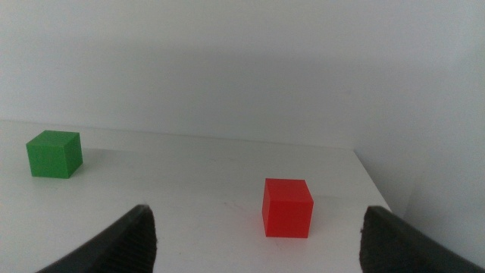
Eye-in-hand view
With respect to the fingers, the green cube is located on the left.
Counting only the direction the gripper points, the green cube is ahead of the jaw tips by 32.9 cm.
